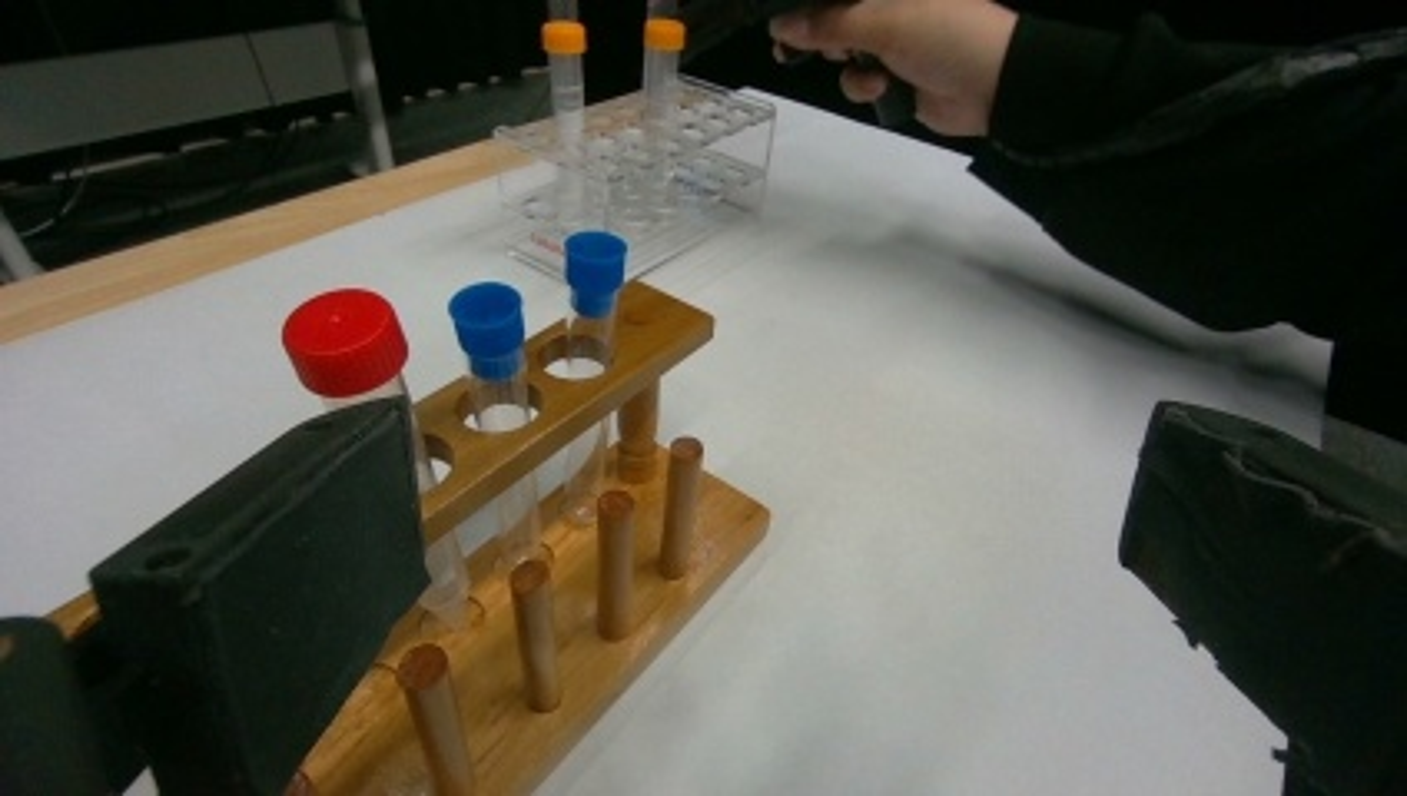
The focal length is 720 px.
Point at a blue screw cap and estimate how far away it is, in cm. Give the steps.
Pixel: (592, 247)
Opposite edges: (595, 233), (595, 316)
Size in the image = 316 − 233 = 83 px
Physical size ≈ 2.2 cm
Depth = focal length × physical size / size in the image = 720 × 2.2 / 83 = 19.1 cm
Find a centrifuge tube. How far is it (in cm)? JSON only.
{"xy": [343, 339], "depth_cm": 13.5}
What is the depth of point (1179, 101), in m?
0.31
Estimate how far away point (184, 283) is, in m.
0.41
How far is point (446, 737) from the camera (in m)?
0.16
